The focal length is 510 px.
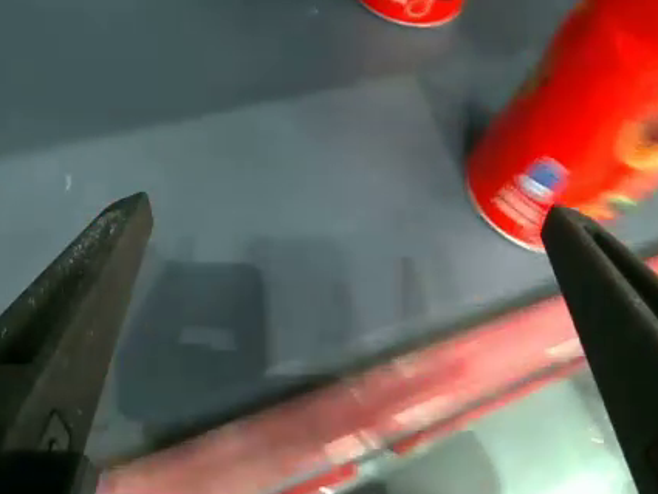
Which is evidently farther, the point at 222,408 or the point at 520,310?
the point at 520,310

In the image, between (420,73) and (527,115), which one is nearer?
(527,115)

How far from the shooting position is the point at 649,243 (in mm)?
243

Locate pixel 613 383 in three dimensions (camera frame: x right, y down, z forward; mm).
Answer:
(55, 26, 100)

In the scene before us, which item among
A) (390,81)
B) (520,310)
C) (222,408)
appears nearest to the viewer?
(222,408)

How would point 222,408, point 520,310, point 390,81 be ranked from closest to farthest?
point 222,408 < point 520,310 < point 390,81

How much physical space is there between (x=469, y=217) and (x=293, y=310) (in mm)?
93

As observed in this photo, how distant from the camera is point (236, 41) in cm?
25.6

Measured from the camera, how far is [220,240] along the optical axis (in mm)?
205

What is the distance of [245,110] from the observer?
0.237 metres

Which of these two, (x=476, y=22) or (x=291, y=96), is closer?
(x=291, y=96)

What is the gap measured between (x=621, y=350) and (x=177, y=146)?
18.6cm

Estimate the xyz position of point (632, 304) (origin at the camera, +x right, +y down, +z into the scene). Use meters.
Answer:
(0.056, 0.011, 0.095)

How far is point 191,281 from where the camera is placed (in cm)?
19.5

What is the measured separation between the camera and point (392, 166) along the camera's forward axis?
237mm

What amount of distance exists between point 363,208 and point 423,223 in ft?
0.090

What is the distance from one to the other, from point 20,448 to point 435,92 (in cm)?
24.5

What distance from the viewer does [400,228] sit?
223mm

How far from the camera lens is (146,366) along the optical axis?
0.583 ft

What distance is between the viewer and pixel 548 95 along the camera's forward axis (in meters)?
0.177

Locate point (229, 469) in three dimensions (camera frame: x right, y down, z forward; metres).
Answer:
(-0.033, 0.075, 0.169)

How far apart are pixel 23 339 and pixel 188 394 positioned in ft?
0.331
